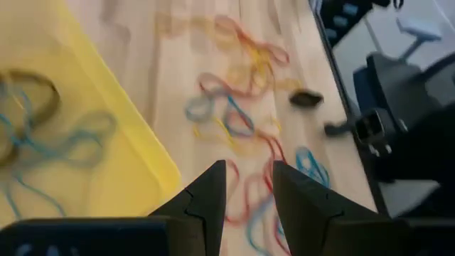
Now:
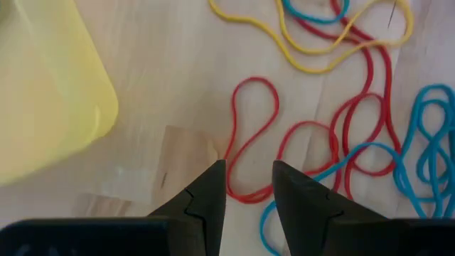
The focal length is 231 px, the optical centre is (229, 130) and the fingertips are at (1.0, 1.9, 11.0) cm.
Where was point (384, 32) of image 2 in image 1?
[272, 130]
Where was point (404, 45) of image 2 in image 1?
[280, 134]
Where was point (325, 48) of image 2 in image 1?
[249, 141]
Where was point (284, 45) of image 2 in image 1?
[232, 144]
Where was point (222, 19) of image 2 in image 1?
[201, 138]
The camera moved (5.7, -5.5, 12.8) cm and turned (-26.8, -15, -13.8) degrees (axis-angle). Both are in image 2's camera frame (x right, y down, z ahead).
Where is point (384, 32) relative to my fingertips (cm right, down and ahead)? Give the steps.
Match in image 1: (272, 130)
Lens distortion: small, but the shift is too small to rely on once the turn is undone
Estimated depth: about 14.4 cm
Right of the camera: about 9.8 cm
Down from the camera: about -6.2 cm
Offset = (right, down, depth) - fingertips = (9.8, -6.2, 14.4) - (1.0, 1.9, 11.0) = (8.8, -8.1, 3.4) cm
Between the fingers? no
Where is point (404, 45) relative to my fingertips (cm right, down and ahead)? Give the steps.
Match in image 1: (280, 134)
Lens distortion: small, but the shift is too small to rely on once the turn is undone
Estimated depth: about 14.6 cm
Right of the camera: about 11.2 cm
Down from the camera: about -5.5 cm
Offset = (right, down, depth) - fingertips = (11.2, -5.5, 14.6) - (1.0, 1.9, 11.0) = (10.2, -7.4, 3.6) cm
Between the fingers? no
